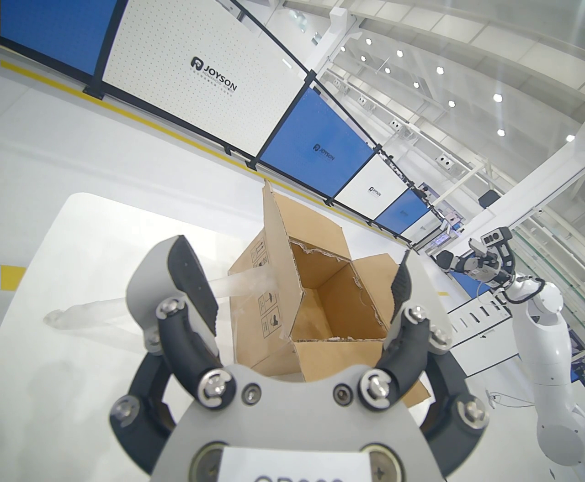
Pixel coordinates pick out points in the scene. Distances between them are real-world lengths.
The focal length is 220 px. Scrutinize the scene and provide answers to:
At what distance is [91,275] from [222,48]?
85.93 inches

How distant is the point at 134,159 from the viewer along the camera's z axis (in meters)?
1.45

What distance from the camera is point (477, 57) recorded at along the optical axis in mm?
4318

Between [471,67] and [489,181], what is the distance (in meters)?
2.75

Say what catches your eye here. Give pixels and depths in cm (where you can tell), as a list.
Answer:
- clear plastic strip (105, 310)
- box (320, 296): 66.9 cm

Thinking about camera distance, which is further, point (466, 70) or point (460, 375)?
point (466, 70)

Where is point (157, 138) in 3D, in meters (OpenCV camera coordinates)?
(-1.186, -0.880, 1.799)

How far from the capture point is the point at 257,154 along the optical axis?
2504mm

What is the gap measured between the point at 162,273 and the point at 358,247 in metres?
3.11

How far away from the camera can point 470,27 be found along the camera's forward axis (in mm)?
4140

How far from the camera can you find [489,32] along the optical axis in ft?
12.91

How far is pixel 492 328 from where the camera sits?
2262 millimetres

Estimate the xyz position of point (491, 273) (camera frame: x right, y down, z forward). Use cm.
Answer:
(46.1, 7.7, 49.5)

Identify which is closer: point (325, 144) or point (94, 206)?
point (94, 206)

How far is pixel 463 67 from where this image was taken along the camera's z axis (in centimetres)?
474.3

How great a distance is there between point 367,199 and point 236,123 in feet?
7.94

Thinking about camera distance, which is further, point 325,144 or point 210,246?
point 325,144

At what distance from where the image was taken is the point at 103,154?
131.4 cm
